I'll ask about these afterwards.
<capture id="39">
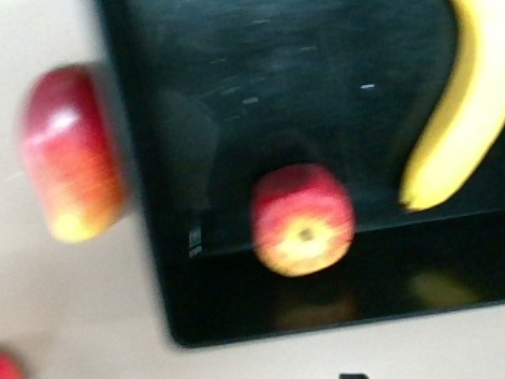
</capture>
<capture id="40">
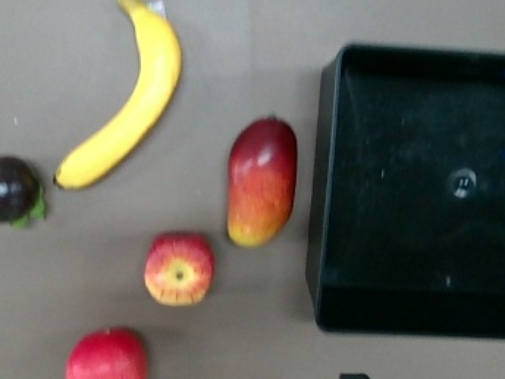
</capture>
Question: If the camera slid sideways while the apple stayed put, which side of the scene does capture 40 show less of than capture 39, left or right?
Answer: Left

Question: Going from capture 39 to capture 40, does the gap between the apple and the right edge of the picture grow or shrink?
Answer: Grow

